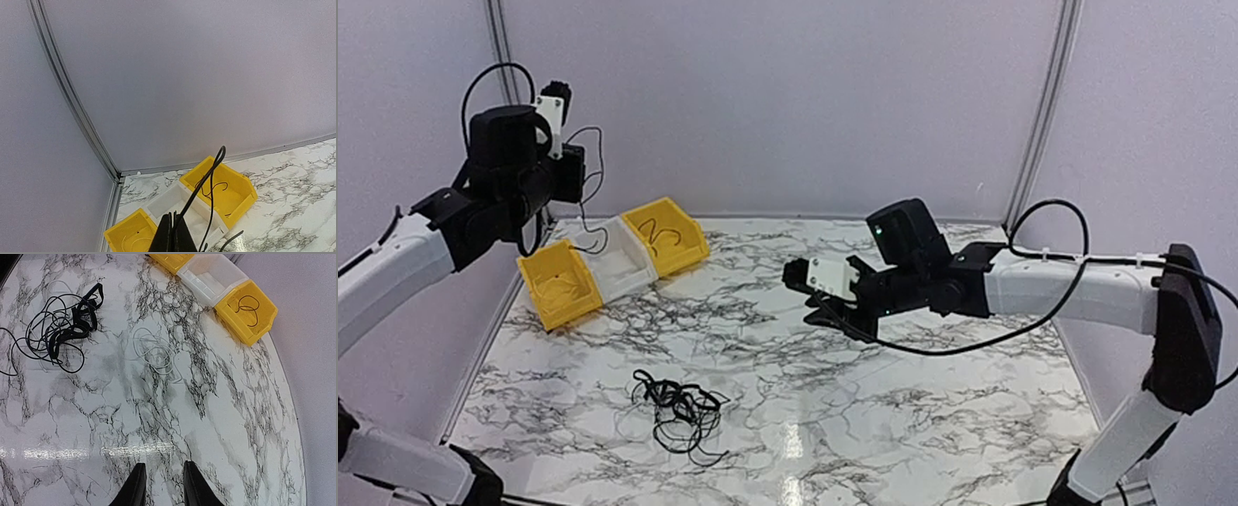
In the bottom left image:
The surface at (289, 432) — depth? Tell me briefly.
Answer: 14.3 in or so.
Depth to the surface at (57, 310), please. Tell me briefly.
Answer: 10.4 in from the camera.
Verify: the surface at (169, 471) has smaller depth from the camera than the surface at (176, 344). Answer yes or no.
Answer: yes
